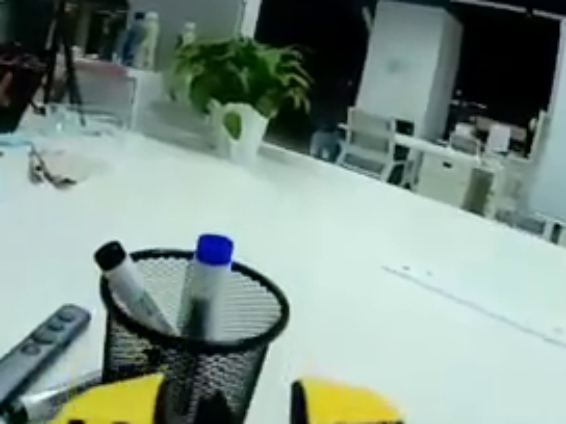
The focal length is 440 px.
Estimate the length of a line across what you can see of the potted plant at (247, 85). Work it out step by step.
Actual size ≈ 29.6 cm
Opposite edges: (201, 111), (301, 55)
Size in the image = √((301 − 201)² + (111 − 55)²) = 115 px
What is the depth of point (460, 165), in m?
2.89
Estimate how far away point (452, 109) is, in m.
5.50
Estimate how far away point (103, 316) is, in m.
0.32
